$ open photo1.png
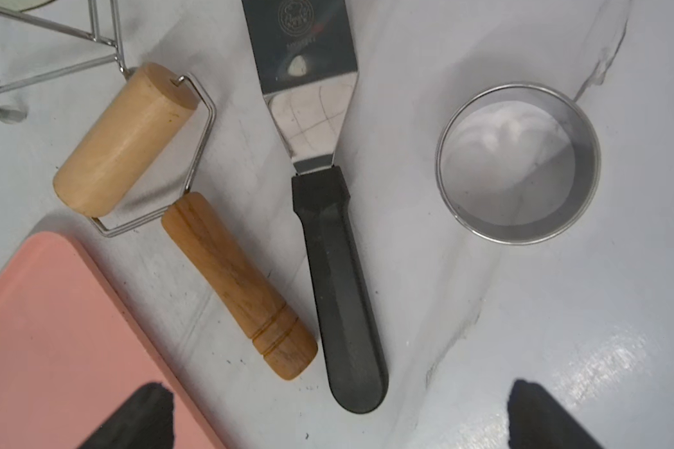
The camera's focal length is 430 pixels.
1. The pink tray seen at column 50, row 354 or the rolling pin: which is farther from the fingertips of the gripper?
the pink tray
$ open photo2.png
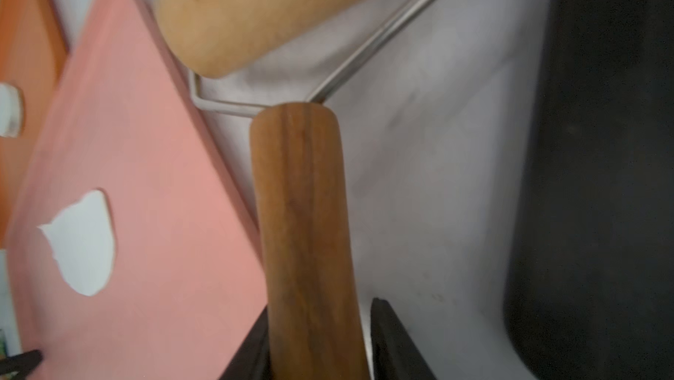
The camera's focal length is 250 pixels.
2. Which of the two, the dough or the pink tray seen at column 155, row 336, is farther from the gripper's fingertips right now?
the dough
